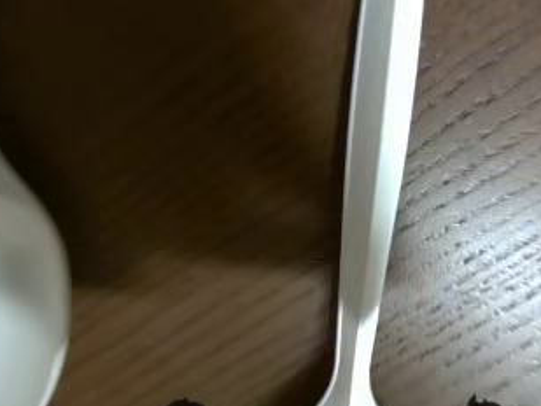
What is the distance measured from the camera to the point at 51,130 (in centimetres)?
11.1

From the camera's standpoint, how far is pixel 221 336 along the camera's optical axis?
12.4 cm

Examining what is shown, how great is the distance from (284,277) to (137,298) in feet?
0.103

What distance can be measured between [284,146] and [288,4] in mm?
25

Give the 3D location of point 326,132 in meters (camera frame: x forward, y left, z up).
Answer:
(0.108, -0.011, 0.013)

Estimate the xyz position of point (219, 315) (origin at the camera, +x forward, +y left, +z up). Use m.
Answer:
(0.123, 0.011, -0.024)

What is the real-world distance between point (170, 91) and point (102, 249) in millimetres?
35

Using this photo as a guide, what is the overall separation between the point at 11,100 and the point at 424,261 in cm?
8.5

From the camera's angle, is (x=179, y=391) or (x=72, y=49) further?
(x=179, y=391)

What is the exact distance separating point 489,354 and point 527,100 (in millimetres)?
57

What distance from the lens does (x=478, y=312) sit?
11.9 cm

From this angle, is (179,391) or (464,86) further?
(179,391)

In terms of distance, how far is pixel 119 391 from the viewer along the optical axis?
130 millimetres

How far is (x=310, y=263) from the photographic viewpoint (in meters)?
0.117

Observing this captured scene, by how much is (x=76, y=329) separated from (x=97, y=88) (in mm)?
52

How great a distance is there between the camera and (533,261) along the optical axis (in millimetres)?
115

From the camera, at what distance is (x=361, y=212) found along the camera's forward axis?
0.371 feet

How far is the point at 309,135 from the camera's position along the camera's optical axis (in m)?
0.108

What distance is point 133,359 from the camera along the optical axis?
127 millimetres

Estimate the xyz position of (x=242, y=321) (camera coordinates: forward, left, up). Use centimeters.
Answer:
(12.3, 0.6, -2.6)
